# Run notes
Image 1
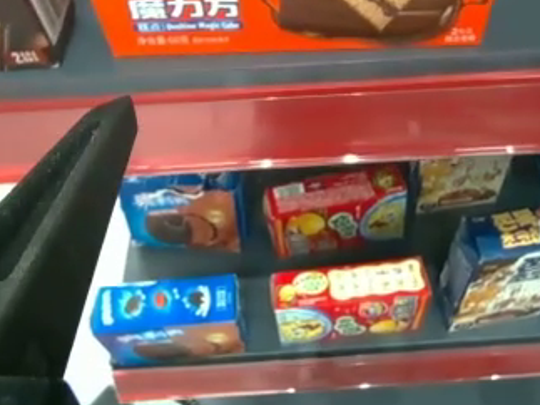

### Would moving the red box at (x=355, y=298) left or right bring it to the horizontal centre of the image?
left

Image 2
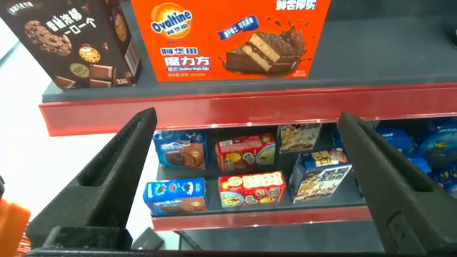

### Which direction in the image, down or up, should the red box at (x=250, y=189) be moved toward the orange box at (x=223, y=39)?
up

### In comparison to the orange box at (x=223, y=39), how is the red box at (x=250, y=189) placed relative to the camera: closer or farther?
farther

